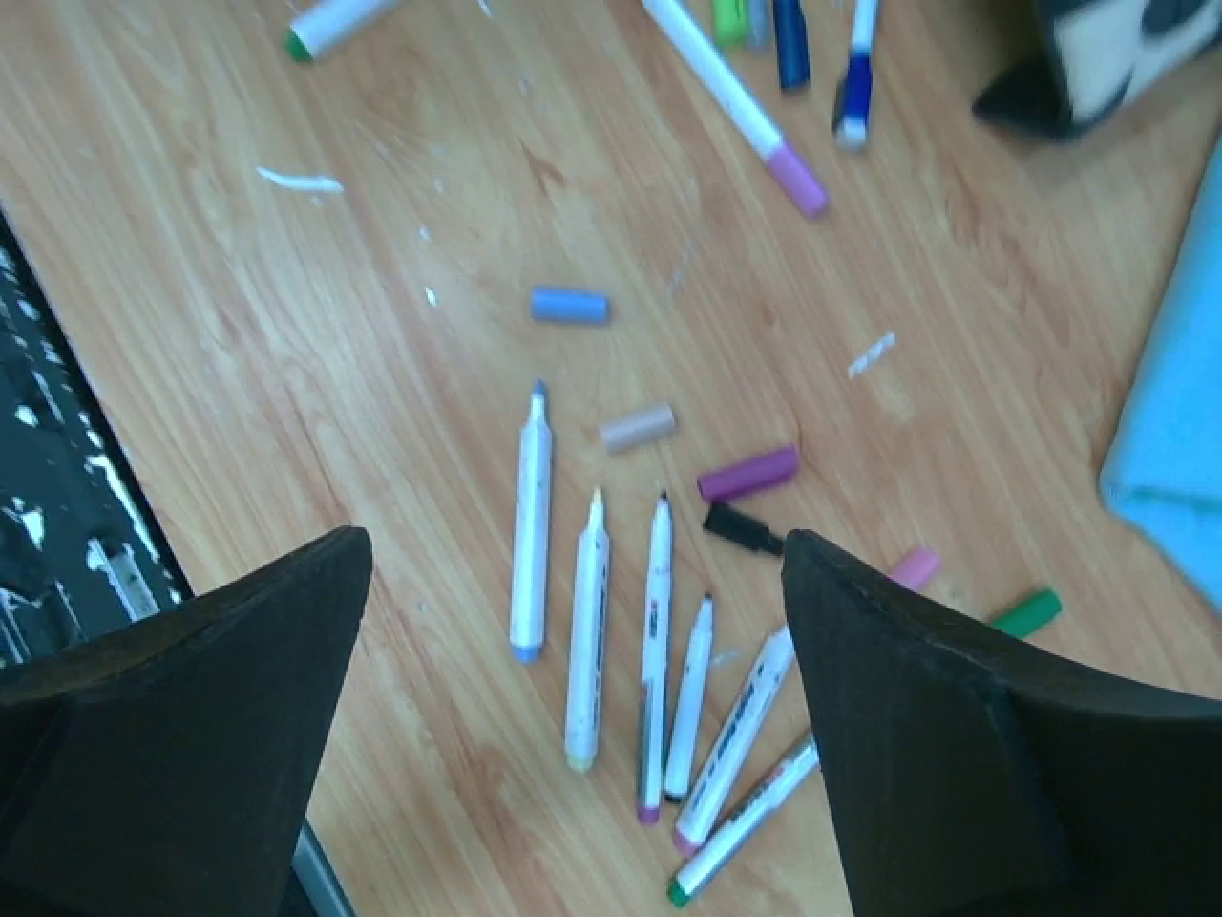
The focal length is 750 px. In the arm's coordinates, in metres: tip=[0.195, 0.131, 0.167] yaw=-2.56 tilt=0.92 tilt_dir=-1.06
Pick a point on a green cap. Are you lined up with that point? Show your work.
Green cap: pixel (1037, 610)
Going straight down, the gripper lands at: (553, 520)
Error right in the picture ≈ 0.201 m
Error up in the picture ≈ -0.038 m
Picture right, in the arm's axes = (cos(yaw), sin(yaw)) = (cos(-2.56), sin(-2.56)) = (-0.836, -0.549)
Picture up, in the arm's axes = (-sin(yaw), cos(yaw)) = (0.549, -0.836)
Move = error right * picture right + error up * picture up = 0.201 * (-0.836, -0.549) + (-0.038) * (0.549, -0.836) = (-0.189, -0.079) m
New position = tip + move = (0.195, 0.131) + (-0.189, -0.079) = (0.006, 0.052) m
Length of the move = sqrt((-0.189)^2 + (-0.079)^2) = 0.205 m
Lined up (within 0.02 m)? 0.205 >= 0.02, so no
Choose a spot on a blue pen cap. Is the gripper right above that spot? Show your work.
Blue pen cap: pixel (579, 306)
Going straight down, the gripper lands at: (553, 520)
Error right in the picture ≈ 0.010 m
Error up in the picture ≈ 0.086 m
Picture right, in the arm's axes = (cos(yaw), sin(yaw)) = (cos(-2.56), sin(-2.56)) = (-0.836, -0.549)
Picture up, in the arm's axes = (-sin(yaw), cos(yaw)) = (0.549, -0.836)
Move = error right * picture right + error up * picture up = 0.010 * (-0.836, -0.549) + 0.086 * (0.549, -0.836) = (0.039, -0.077) m
New position = tip + move = (0.195, 0.131) + (0.039, -0.077) = (0.234, 0.054) m
Length of the move = sqrt(0.039^2 + (-0.077)^2) = 0.086 m
Lined up (within 0.02 m)? 0.086 >= 0.02, so no
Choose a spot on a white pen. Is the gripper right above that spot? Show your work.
White pen: pixel (684, 730)
Going straight down, the gripper lands at: (553, 520)
Error right in the picture ≈ 0.052 m
Error up in the picture ≈ -0.085 m
Picture right, in the arm's axes = (cos(yaw), sin(yaw)) = (cos(-2.56), sin(-2.56)) = (-0.836, -0.549)
Picture up, in the arm's axes = (-sin(yaw), cos(yaw)) = (0.549, -0.836)
Move = error right * picture right + error up * picture up = 0.052 * (-0.836, -0.549) + (-0.085) * (0.549, -0.836) = (-0.090, 0.043) m
New position = tip + move = (0.195, 0.131) + (-0.090, 0.043) = (0.105, 0.174) m
Length of the move = sqrt((-0.090)^2 + 0.043^2) = 0.100 m
Lined up (within 0.02 m)? 0.100 >= 0.02, so no
